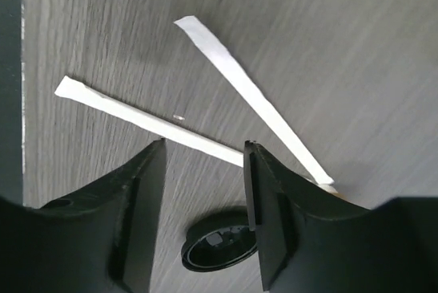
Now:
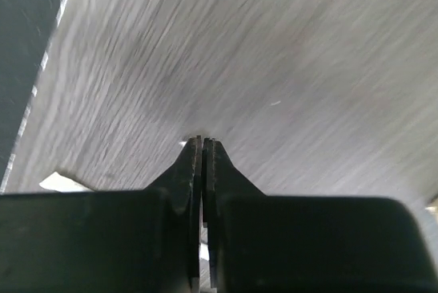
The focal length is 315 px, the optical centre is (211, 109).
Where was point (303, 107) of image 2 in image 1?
out of view
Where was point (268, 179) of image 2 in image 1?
[274, 58]
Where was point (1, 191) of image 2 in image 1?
[23, 108]
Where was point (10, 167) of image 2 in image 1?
[23, 78]
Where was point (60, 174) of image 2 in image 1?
[71, 78]
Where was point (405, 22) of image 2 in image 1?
out of view
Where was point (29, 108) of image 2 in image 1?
[23, 5]
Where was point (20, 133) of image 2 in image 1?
[23, 37]
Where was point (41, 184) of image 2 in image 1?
[56, 92]
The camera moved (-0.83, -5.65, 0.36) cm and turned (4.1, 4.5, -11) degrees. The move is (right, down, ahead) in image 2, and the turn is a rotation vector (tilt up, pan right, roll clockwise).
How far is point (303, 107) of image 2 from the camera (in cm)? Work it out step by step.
Match in image 1: out of view, so can't triangulate
Estimated depth ≈ 16.8 cm
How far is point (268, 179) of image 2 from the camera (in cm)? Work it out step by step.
Match in image 1: (274, 58)
Lens distortion: small
Without the rotation = (274, 58) rotated by (-4.1, -4.5, 11) degrees = (255, 92)
Shift in y = 92 - 179 = -87 px
Pixels from centre = 92 - 109 = -17 px
Depth = (focal length × move down - pixels from centre × move ahead) / shift = (315 × (-5.65) - (-17) × 0.36) / (-87) = (-1779.75 - (-6.12)) / (-87) = -1773.63 / (-87) = 20.4 cm
